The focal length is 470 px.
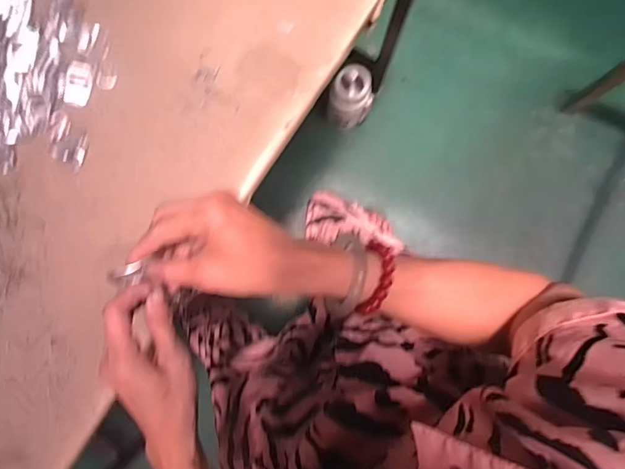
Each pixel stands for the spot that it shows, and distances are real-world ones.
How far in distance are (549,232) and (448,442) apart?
3.787ft

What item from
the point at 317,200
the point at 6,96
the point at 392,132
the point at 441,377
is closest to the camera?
the point at 441,377

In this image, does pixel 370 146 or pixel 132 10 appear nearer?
pixel 132 10

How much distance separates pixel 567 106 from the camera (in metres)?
1.283

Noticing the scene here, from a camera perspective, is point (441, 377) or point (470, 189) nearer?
point (441, 377)

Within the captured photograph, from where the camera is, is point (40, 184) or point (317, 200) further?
point (317, 200)

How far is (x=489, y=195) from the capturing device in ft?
4.337

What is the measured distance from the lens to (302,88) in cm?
51.9

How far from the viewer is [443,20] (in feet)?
4.334

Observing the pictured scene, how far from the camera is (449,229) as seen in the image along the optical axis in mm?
1301

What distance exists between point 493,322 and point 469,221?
995mm

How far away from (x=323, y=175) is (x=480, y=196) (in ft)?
1.426

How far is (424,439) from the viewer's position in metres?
0.303

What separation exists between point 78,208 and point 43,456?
26.5cm

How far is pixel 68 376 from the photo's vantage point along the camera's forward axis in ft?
1.596

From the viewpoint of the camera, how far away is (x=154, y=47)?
53.0 cm

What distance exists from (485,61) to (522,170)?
1.011 ft

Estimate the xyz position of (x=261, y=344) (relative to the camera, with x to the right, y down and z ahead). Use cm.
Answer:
(-7.6, 16.3, 68.6)

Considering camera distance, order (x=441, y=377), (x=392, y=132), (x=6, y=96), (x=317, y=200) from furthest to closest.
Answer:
1. (x=392, y=132)
2. (x=317, y=200)
3. (x=6, y=96)
4. (x=441, y=377)

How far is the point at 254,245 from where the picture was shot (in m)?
0.305

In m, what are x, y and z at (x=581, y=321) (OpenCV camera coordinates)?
(0.158, 0.052, 0.290)

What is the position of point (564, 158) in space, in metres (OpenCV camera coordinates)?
(0.668, -0.203, 1.302)

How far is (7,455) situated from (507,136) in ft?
4.277
